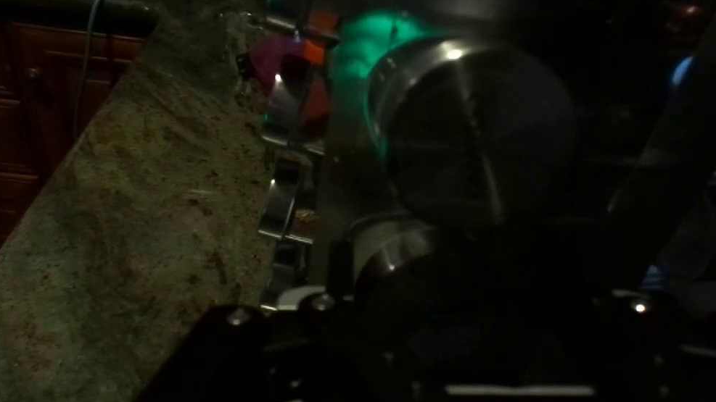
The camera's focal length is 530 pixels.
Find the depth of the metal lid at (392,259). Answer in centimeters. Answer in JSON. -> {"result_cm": 14.2}
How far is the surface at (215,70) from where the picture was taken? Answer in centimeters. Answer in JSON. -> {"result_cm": 66.8}
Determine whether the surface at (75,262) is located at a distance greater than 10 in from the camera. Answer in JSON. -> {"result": true}
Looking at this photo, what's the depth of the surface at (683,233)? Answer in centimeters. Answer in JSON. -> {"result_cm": 20.5}
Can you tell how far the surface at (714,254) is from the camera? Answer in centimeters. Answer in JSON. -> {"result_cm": 19.7}
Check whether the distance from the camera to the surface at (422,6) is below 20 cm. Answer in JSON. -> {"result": true}
